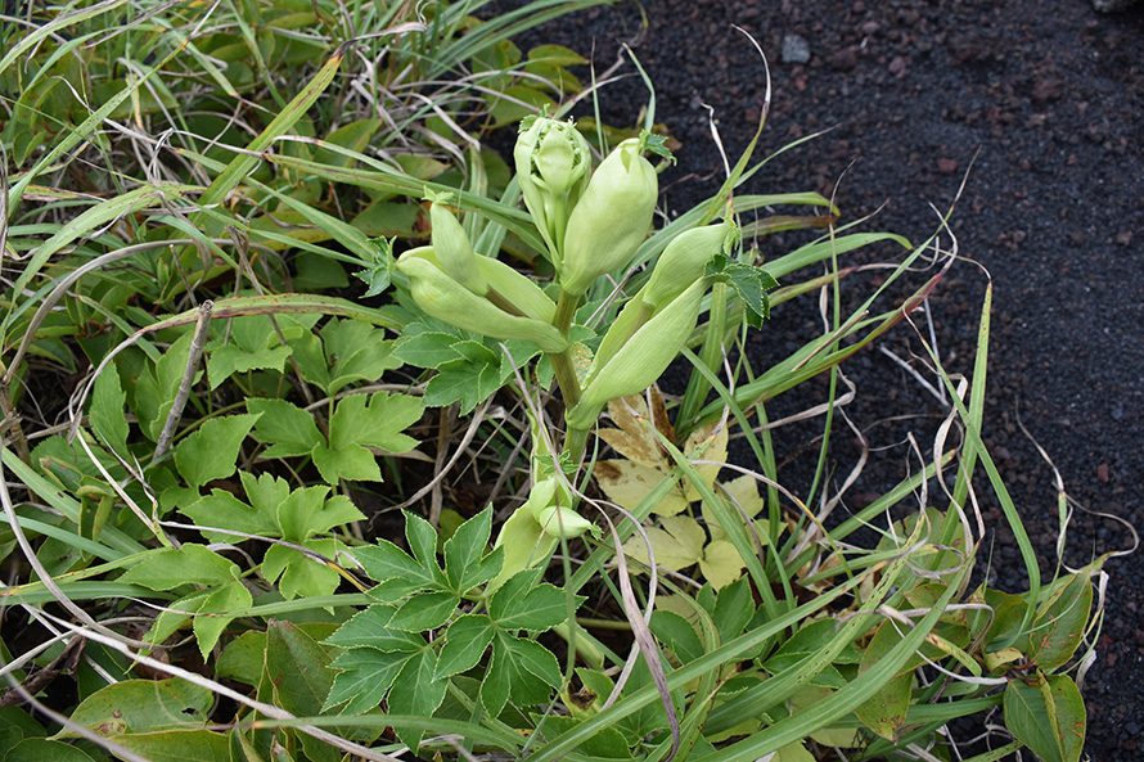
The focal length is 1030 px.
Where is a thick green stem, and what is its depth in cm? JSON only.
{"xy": [567, 370], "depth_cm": 55.9}
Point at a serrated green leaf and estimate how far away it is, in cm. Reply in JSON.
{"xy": [142, 707], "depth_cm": 56.1}
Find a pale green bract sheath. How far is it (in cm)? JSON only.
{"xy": [469, 305], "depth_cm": 49.8}
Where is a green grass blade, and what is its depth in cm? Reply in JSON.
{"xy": [273, 132], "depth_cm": 68.6}
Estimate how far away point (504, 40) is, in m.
0.977
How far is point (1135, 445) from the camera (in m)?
0.838
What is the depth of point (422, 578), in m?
0.524
